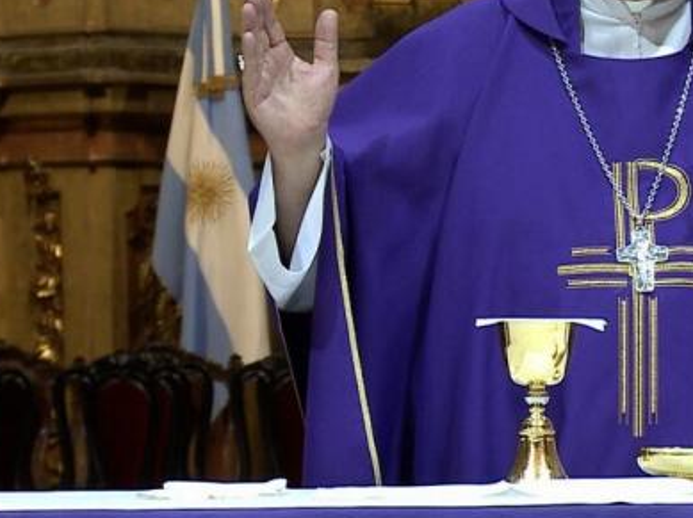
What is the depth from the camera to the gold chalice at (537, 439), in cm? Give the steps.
Edge pixels: (537, 319), (537, 482)
Physical span across the view: about 25.4 cm
Span in pixels = 482 - 319 = 163 px
Focal length: about 2690 px
Distance = focal length * physical span / span in pixels = 2690 * 25.4 / 163 = 419.2 cm
